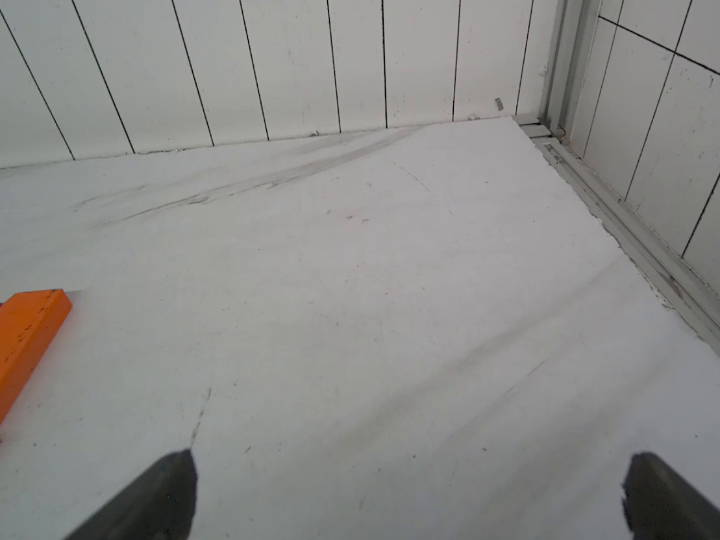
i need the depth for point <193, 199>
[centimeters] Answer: 37.8 centimeters
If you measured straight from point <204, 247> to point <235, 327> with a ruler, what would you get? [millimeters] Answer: 84 millimeters
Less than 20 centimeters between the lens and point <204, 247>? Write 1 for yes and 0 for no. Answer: 0
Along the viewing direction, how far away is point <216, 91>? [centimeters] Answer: 42.2 centimeters
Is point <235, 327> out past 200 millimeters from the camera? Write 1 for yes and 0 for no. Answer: 1
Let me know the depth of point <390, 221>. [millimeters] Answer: 335 millimeters
